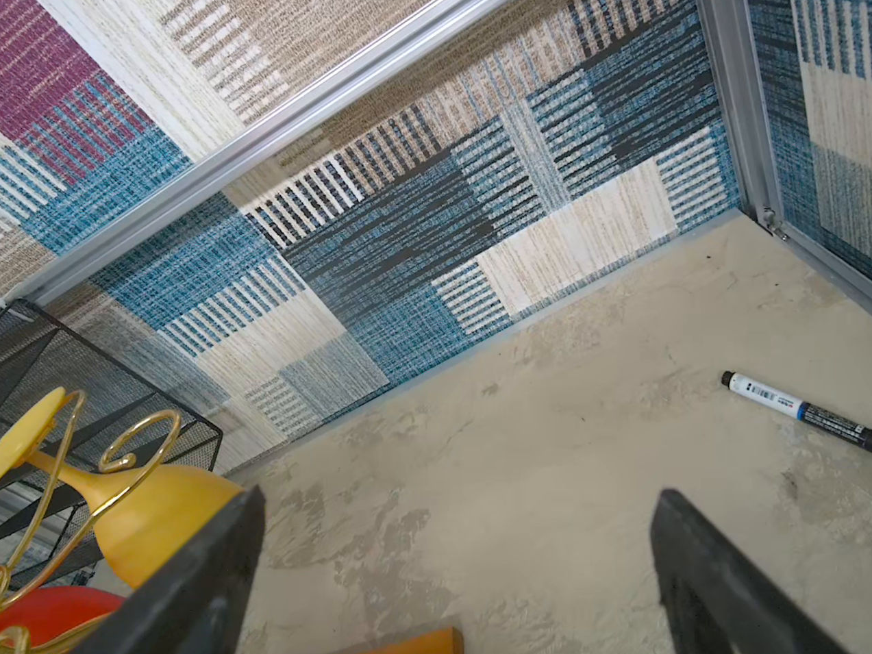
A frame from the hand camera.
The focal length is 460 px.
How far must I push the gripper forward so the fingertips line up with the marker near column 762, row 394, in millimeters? 247 mm from the fingertips.
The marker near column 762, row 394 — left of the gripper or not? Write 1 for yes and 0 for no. 0
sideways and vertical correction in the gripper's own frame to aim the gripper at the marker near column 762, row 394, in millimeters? Move the gripper 272 mm to the right and 194 mm down.
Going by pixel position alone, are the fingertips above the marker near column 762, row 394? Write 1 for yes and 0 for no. 0.
